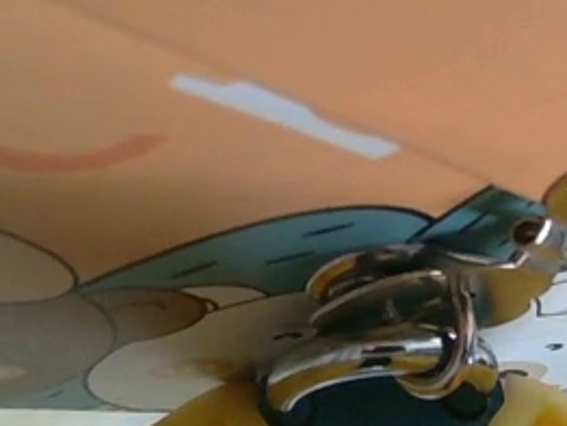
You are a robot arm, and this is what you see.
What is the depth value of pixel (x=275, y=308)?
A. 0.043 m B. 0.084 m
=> B
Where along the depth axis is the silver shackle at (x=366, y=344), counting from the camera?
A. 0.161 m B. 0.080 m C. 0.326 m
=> B
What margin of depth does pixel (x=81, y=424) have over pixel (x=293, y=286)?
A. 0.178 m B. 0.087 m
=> B
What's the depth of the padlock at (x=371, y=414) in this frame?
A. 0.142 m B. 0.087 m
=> B
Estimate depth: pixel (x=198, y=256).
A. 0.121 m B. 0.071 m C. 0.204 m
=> B
